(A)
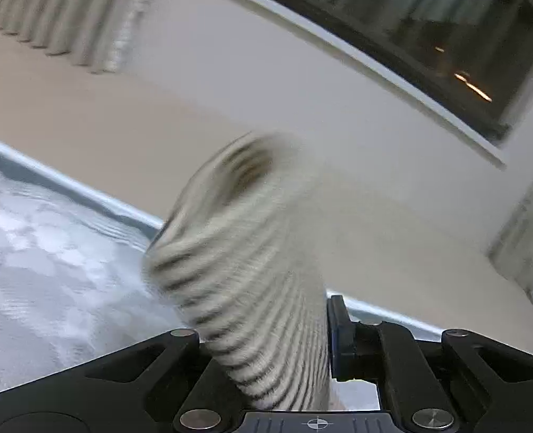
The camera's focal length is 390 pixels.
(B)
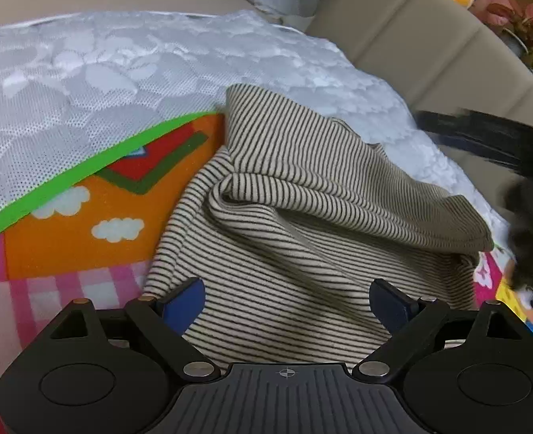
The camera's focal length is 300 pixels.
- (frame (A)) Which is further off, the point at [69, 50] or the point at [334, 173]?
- The point at [334, 173] lies farther out.
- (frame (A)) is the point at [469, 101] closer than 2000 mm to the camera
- Yes
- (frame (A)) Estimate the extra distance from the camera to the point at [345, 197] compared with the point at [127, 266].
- About 778 mm.
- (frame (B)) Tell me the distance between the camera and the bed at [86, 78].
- Around 205 mm.
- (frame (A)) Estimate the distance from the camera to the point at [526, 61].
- Depth: 1100 mm.
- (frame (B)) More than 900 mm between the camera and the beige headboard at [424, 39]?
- No
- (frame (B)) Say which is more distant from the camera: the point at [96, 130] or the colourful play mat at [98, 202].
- The point at [96, 130] lies farther out.
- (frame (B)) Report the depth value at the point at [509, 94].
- Approximately 478 mm.
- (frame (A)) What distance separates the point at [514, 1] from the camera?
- I'd estimate 1020 mm.
